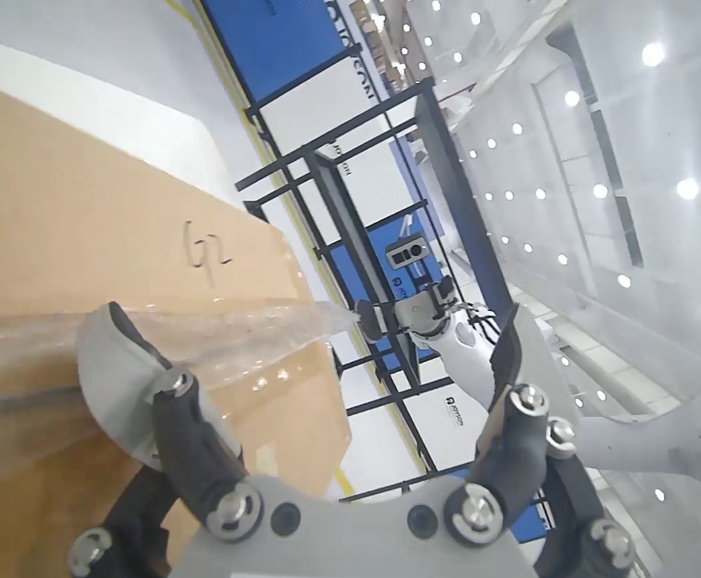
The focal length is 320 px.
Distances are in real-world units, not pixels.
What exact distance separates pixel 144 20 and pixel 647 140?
17.163 ft

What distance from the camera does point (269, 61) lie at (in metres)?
2.707

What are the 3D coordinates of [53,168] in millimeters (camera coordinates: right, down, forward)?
(-117, -47, 121)

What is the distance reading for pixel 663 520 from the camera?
11.462ft

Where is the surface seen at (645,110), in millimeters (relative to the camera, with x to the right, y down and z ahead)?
(3536, -2148, 3562)

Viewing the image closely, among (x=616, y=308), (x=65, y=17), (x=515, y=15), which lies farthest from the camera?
(x=616, y=308)

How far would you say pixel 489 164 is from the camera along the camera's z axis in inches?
224.87

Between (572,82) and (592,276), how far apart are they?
293.1 cm

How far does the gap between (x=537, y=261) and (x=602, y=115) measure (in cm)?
258.3

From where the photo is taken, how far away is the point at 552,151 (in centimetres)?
471.5

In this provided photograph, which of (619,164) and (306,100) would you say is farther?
(619,164)

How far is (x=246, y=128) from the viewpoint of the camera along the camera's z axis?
2.712 metres

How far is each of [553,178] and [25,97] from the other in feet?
19.669

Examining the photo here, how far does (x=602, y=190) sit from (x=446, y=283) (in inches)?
212.61

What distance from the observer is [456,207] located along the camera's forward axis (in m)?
0.968

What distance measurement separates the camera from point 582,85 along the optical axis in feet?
12.943

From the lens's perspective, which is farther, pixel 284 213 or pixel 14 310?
pixel 284 213

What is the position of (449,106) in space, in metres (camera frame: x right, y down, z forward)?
(1.557, -2.868, 4.970)

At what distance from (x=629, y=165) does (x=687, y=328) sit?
2382 millimetres

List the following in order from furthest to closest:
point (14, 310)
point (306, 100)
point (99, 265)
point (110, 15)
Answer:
point (306, 100), point (110, 15), point (99, 265), point (14, 310)

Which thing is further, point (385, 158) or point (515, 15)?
point (515, 15)

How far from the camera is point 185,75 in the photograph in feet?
6.785

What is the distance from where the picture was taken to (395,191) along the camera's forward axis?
2.931 m
